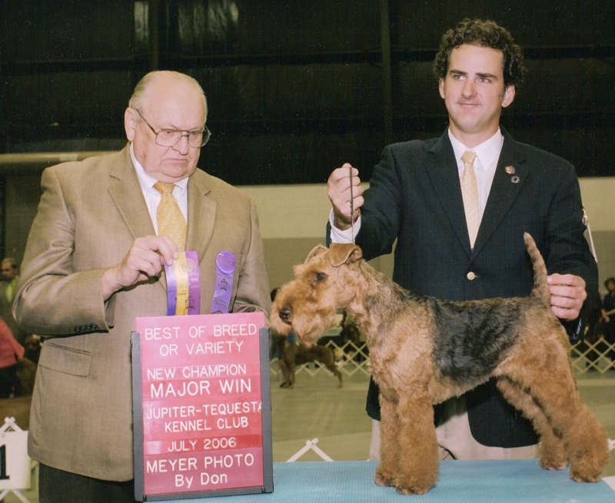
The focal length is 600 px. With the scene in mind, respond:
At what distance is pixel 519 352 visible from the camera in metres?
1.66

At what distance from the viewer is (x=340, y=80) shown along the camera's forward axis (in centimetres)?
478

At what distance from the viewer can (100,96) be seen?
4.56 m

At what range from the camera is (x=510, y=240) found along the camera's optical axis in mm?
1848

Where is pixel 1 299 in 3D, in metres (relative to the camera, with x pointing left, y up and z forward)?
(2.88, -0.45, 5.68)

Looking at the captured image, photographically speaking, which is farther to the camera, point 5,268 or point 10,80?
point 5,268

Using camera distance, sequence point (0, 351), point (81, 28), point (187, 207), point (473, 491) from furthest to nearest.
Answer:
1. point (0, 351)
2. point (81, 28)
3. point (187, 207)
4. point (473, 491)

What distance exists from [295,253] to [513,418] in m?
5.21

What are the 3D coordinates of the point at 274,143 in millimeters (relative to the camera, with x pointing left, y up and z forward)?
(252, 829, 4637)

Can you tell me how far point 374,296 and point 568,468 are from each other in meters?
0.77

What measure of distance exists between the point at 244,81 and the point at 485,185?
10.6 feet

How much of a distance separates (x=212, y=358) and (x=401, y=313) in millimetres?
518

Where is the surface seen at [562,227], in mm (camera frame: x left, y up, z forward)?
(-793, 74, 1873)

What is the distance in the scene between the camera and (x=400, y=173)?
6.55 ft

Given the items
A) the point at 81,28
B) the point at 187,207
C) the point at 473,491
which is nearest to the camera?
the point at 473,491

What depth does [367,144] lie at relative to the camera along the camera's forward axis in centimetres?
498

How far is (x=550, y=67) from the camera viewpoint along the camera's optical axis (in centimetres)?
462

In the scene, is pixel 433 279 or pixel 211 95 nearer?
pixel 433 279

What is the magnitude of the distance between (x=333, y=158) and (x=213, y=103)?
1.03 metres

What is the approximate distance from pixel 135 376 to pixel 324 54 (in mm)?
3749

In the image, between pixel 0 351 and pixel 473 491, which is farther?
pixel 0 351

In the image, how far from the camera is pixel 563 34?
4.47m

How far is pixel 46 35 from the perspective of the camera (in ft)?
13.9
